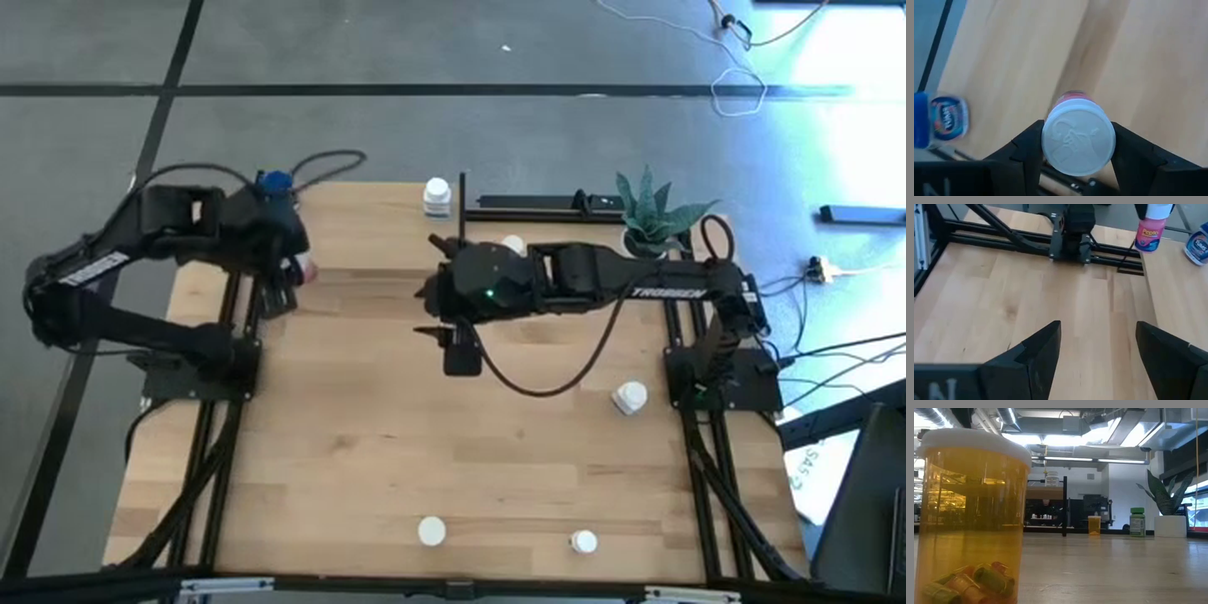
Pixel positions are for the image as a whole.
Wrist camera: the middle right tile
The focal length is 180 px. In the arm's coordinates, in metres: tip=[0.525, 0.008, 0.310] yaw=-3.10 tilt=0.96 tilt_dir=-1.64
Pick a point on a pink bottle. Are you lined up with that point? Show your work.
Pink bottle: at (1150, 230)
Where the gripper would land if lowered straight down: (1061, 393)
Gap right in the image: about 0.101 m
Gap up in the image: about 0.188 m
Image right, in the arm's axes = (cos(yaw), sin(yaw)) = (cos(-3.10), sin(-3.10)) = (-0.999, -0.042)
Image up, in the arm's axes = (-sin(yaw), cos(yaw)) = (0.042, -0.999)
Move = gap right * image right + gap up * image up = 0.101 * (-0.999, -0.042) + 0.188 * (0.042, -0.999) = (-0.093, -0.192) m
Target = tip + move = (0.525, 0.008) + (-0.093, -0.192) = (0.432, -0.184) m
Length of the move = sqrt((-0.093)^2 + (-0.192)^2) = 0.213 m
Lined up (within 0.02 m)? 0.213 >= 0.02, so no
